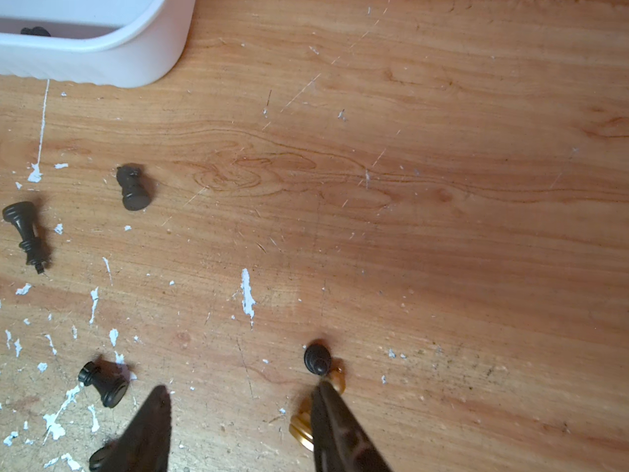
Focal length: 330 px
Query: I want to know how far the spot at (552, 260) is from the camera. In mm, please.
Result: 235 mm, roughly.
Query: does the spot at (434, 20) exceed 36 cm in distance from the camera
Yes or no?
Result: No
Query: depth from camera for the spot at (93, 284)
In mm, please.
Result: Roughly 202 mm from the viewpoint.
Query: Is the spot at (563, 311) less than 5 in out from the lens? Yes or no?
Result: No
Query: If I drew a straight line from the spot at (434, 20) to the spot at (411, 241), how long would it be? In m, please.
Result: Close to 0.146 m.
